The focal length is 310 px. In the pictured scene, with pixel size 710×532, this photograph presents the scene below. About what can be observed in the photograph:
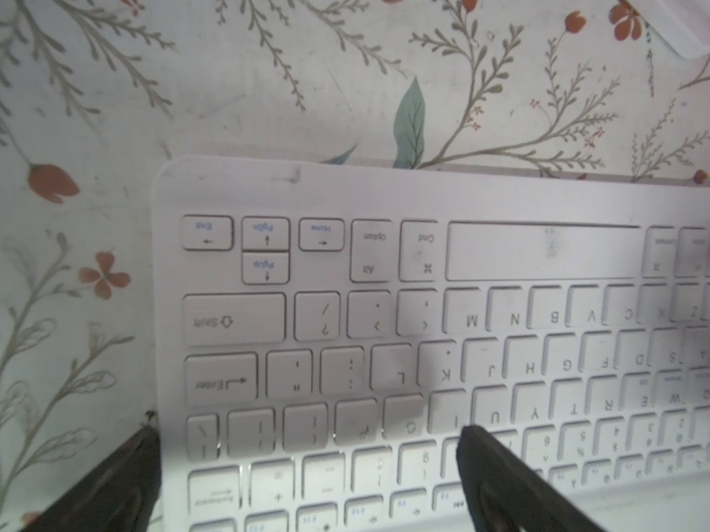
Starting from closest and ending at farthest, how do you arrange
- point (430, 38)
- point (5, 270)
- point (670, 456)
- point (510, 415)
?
point (5, 270) < point (430, 38) < point (510, 415) < point (670, 456)

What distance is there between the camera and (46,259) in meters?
0.07

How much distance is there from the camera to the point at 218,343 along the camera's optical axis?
0.271ft

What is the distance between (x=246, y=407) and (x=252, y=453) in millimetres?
13

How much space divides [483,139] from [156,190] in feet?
0.32

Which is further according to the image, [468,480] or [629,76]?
[629,76]

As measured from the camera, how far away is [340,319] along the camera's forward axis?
9.5 centimetres

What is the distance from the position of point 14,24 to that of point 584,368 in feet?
0.65

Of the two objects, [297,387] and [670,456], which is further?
[670,456]

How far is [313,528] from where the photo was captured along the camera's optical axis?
0.317 ft

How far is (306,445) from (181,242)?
2.59 inches

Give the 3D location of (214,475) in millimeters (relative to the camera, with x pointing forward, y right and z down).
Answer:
(85, -40, 56)

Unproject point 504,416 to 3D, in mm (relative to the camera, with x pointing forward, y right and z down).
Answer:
(117, 52, 50)

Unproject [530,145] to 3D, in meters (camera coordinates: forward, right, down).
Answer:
(0.111, 0.057, -0.038)

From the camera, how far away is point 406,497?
10.5 cm

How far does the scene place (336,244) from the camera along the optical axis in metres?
0.09

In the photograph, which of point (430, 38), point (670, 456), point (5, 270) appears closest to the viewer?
point (5, 270)

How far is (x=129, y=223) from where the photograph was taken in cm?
7.6

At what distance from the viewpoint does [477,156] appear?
0.11m

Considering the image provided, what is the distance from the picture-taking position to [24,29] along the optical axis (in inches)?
2.59

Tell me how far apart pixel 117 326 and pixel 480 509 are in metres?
0.11

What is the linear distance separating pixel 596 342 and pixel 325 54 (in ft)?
0.44
